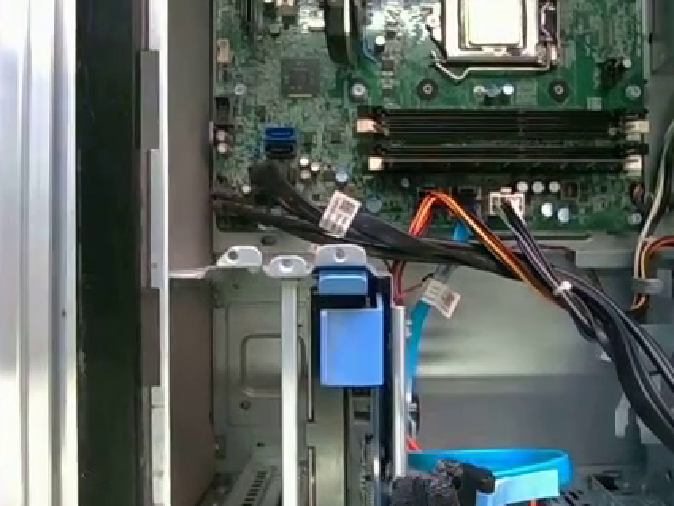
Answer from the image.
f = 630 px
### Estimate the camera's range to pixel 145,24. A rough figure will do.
21 cm

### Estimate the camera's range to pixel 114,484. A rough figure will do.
20 cm

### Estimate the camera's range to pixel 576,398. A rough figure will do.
36 cm

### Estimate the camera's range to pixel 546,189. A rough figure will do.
35 cm

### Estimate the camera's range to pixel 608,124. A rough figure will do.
34 cm

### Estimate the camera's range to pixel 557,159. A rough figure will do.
32 cm

